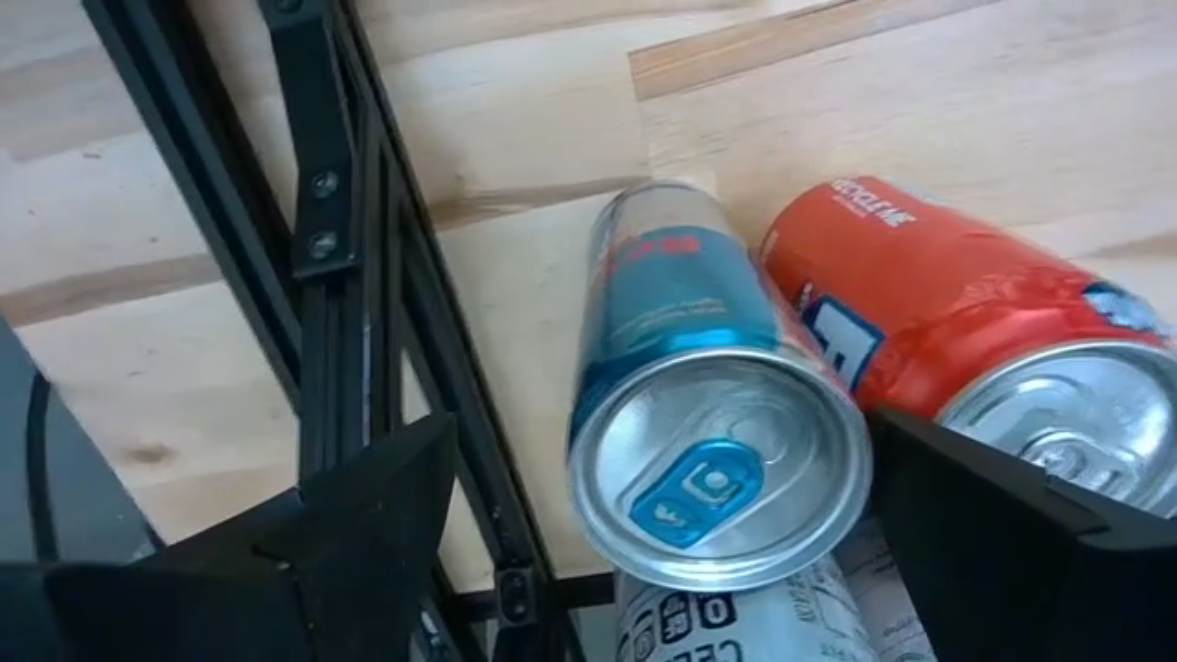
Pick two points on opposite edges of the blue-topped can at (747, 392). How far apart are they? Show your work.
Real size: about 4.8 cm
Edge pixels: (580, 374), (854, 405)
Apparent size = sqrt((854 - 580)^2 + (405 - 374)^2) = 276 px
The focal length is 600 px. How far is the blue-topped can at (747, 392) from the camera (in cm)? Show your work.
Depth = focal length * real size / apparent size = 600 * 4.8 / 276 = 10.4 cm
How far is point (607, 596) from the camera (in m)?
0.310
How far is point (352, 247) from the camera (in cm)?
16.8
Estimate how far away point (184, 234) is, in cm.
23.1
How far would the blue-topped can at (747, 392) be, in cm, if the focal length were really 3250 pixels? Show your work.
Depth = focal length * real size / apparent size = 3250 * 4.8 / 276 = 56.5 cm
